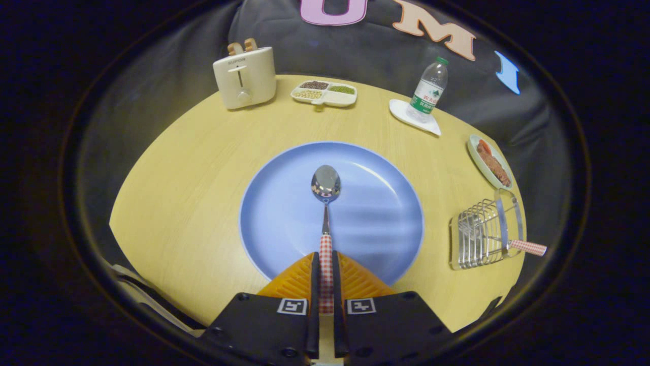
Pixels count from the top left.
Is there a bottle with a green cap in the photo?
Yes, there is a bottle with a green cap.
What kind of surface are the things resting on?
They are resting on a light yellow wood-look tabletop.
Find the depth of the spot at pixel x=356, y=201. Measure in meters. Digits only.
0.203
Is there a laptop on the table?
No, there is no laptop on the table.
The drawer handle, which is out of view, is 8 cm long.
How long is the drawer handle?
The drawer handle is 8 cm long.
